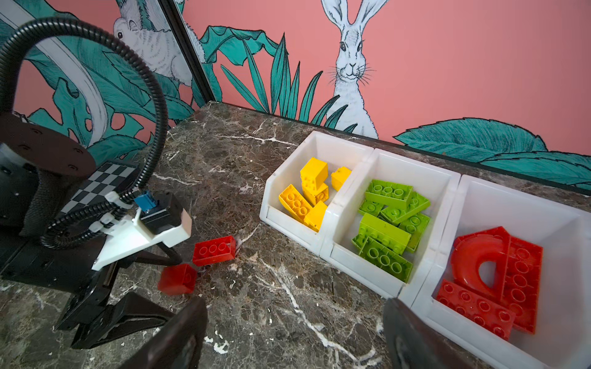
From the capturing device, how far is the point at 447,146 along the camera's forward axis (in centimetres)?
43.2

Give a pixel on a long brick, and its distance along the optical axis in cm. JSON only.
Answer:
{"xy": [214, 251], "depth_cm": 33.5}

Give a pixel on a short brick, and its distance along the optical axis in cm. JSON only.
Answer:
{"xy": [177, 277], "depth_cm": 30.8}

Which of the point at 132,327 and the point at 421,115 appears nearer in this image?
the point at 132,327

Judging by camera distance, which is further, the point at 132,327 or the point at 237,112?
the point at 237,112

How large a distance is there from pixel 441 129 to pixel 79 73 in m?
0.826

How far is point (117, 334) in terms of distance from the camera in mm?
224

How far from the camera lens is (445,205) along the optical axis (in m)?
0.256

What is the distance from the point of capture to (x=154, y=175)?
521mm

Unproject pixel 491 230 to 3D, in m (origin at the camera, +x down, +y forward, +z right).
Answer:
(0.051, 0.279, 0.267)

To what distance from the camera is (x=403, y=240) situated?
0.269m

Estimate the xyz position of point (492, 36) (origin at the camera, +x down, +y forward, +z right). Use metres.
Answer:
(-0.209, 0.302, 0.292)

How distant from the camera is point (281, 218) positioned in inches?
13.00

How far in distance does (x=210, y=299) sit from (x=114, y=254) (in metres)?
0.149

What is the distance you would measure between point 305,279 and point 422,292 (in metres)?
0.150

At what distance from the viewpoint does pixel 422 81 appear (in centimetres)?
38.7

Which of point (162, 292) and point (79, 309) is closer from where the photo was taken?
point (79, 309)

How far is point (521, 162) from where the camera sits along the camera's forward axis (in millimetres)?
378

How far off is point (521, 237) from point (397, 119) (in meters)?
0.281
